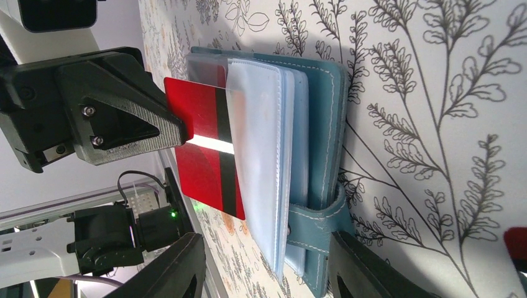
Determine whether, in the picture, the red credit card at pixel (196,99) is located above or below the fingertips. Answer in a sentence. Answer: The red credit card at pixel (196,99) appears above the fingertips in the picture.
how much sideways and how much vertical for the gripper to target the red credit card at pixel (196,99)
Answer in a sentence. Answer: Relative to where the gripper currently aims, the red credit card at pixel (196,99) lies 4.1 centimetres left and 3.5 centimetres up.
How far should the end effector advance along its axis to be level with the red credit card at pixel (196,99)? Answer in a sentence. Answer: Along the gripper's pointing direction, the red credit card at pixel (196,99) lies ahead of the fingertips by 7.1 centimetres.
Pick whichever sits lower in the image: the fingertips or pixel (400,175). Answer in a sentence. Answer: In the image, the fingertips appear lower than pixel (400,175).
